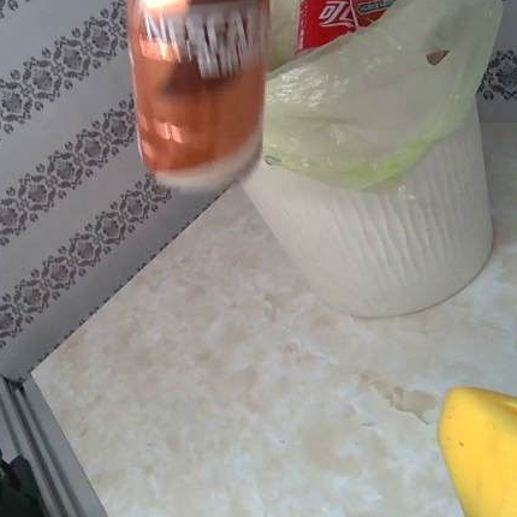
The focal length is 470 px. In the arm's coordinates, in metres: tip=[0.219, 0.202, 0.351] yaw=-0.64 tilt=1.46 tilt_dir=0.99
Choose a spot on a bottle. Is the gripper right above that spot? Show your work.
Bottle: at (198, 60)
Going straight down, the gripper lands: below the picture
Gap right in the picture ≈ 0.016 m
Gap up in the picture ≈ 0.131 m
Picture right, in the arm's axes = (cos(yaw), sin(yaw)) = (cos(-0.64), sin(-0.64)) = (0.802, -0.597)
Picture up, in the arm's axes = (-sin(yaw), cos(yaw)) = (0.597, 0.802)
Move = gap right * picture right + gap up * picture up = 0.016 * (0.802, -0.597) + 0.131 * (0.597, 0.802) = (0.091, 0.096) m
Goal = tip + move = (0.219, 0.202) + (0.091, 0.096) = (0.310, 0.298) m
Distance to move = sqrt(0.091^2 + 0.096^2) = 0.132 m
Lined up (within 0.02 m)? 0.132 >= 0.02, so no
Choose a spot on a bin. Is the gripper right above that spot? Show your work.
Bin: at (397, 229)
Going straight down, the gripper lands: below the picture
Gap right in the picture ≈ 0.084 m
Gap up in the picture ≈ 0.294 m
Picture right, in the arm's axes = (cos(yaw), sin(yaw)) = (cos(-0.64), sin(-0.64)) = (0.802, -0.597)
Picture up, in the arm's axes = (-sin(yaw), cos(yaw)) = (0.597, 0.802)
Move = gap right * picture right + gap up * picture up = 0.084 * (0.802, -0.597) + 0.294 * (0.597, 0.802) = (0.243, 0.186) m
Goal = tip + move = (0.219, 0.202) + (0.243, 0.186) = (0.462, 0.388) m
Distance to move = sqrt(0.243^2 + 0.186^2) = 0.306 m
Lined up (within 0.02 m)? 0.306 >= 0.02, so no
